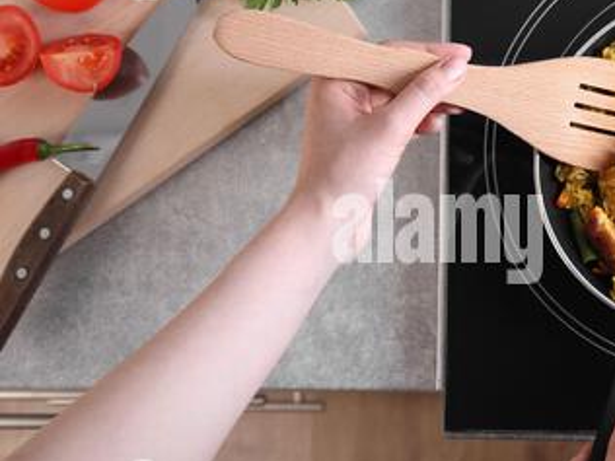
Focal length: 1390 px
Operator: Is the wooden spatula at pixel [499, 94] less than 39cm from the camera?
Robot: no
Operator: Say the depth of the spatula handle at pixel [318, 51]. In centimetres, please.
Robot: 89.0cm
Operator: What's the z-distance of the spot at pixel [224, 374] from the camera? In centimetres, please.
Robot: 88.9cm
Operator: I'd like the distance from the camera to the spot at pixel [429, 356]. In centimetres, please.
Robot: 104.6cm
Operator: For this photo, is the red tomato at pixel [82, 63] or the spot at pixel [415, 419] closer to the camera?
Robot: the red tomato at pixel [82, 63]
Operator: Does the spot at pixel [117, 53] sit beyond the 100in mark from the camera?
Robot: no
